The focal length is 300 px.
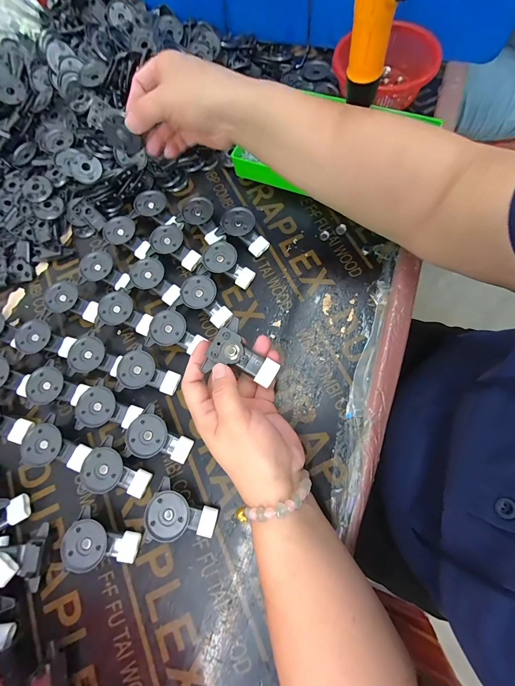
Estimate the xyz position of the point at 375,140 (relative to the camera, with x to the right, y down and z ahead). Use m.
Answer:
(0.106, -0.181, 0.267)

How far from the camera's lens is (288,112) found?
270mm

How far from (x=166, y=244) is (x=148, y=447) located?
252mm

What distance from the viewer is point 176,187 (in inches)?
17.67

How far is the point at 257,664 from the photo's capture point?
0.27m

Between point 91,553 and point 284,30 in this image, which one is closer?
point 91,553

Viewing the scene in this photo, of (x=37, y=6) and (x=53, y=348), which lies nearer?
(x=53, y=348)

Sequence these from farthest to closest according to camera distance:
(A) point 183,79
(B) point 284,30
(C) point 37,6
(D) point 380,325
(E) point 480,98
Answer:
(E) point 480,98 → (C) point 37,6 → (B) point 284,30 → (D) point 380,325 → (A) point 183,79

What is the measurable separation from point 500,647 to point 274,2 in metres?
0.78

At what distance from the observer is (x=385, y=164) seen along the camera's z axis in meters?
0.27

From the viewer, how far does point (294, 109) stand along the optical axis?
26.9cm

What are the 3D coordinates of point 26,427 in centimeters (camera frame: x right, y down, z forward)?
(-26.6, 9.7, 34.3)

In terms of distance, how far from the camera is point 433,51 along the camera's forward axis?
431mm

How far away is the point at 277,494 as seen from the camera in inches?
8.73

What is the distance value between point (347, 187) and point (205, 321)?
0.22 m

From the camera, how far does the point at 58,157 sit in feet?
1.36

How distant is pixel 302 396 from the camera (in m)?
0.34

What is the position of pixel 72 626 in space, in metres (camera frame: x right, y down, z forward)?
(-0.178, 0.273, 0.287)

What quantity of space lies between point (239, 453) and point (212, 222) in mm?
308

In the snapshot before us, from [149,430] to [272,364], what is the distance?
0.503ft

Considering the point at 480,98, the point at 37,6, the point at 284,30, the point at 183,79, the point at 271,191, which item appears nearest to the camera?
the point at 183,79

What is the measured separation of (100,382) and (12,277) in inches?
8.81

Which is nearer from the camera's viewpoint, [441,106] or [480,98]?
[441,106]
